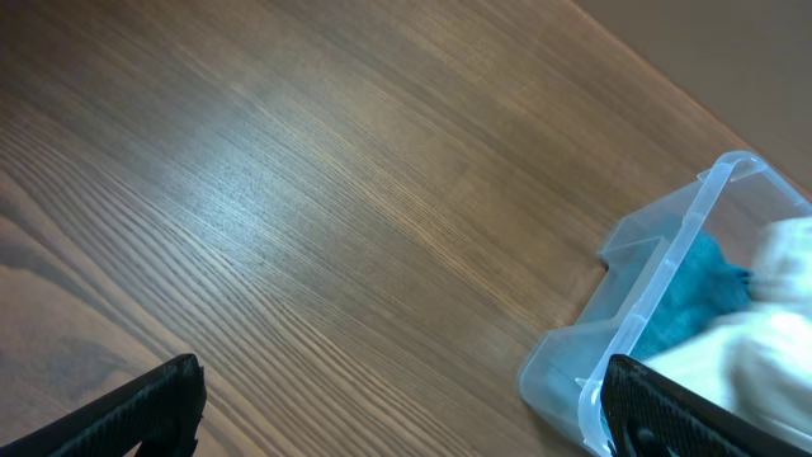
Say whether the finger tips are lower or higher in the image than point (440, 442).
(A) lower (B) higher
(B) higher
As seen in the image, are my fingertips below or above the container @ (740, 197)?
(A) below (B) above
(A) below
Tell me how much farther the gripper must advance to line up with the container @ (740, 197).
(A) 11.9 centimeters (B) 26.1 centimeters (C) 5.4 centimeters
(B) 26.1 centimeters
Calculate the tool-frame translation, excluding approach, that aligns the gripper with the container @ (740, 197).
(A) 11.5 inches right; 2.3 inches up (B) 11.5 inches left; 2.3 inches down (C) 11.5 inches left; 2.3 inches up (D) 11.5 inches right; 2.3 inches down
(D) 11.5 inches right; 2.3 inches down
